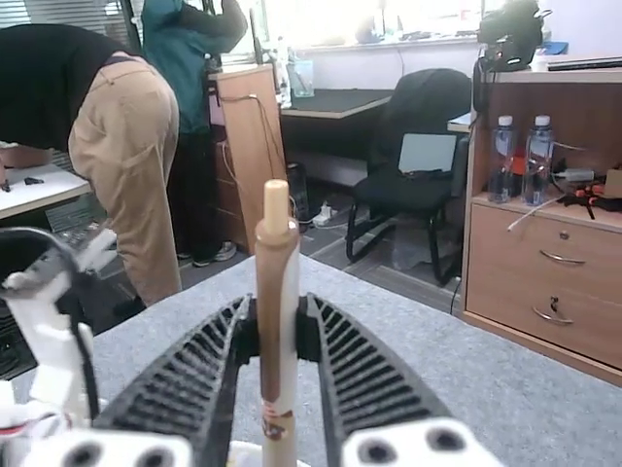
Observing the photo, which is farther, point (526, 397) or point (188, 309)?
point (188, 309)

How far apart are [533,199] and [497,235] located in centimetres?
13.0

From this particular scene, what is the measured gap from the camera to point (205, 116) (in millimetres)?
1741

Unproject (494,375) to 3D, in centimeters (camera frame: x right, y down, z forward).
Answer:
(21.3, 16.6, 50.1)

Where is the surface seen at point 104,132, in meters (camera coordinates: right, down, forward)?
(-0.487, -0.230, 1.076)

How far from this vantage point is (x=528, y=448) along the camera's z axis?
1.375ft

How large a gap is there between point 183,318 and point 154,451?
0.623m

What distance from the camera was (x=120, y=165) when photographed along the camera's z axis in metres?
1.096

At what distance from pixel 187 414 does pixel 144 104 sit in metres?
1.088

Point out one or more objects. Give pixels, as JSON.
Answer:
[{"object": "pen", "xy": [274, 224]}]

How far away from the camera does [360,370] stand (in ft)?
0.309

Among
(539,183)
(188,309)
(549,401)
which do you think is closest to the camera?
(549,401)

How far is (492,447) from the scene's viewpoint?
0.425m

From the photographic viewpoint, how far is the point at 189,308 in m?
0.687

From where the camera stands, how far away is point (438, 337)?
0.565 meters

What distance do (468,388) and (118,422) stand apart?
1.582 feet

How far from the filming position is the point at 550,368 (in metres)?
0.499

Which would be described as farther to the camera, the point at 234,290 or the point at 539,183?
the point at 539,183
